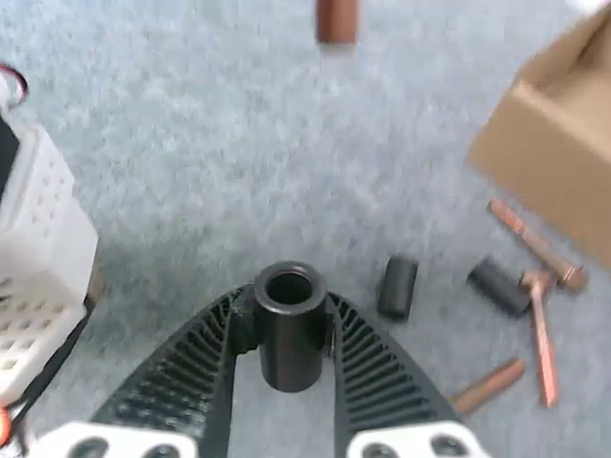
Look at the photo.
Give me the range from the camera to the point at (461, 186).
30.4 centimeters
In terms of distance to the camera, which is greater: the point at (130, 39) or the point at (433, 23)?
the point at (433, 23)
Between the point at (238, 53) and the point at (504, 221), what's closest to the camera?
the point at (504, 221)
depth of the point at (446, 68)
36.5 centimeters
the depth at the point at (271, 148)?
30.1 centimeters
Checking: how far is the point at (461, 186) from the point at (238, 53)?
20.1 centimeters
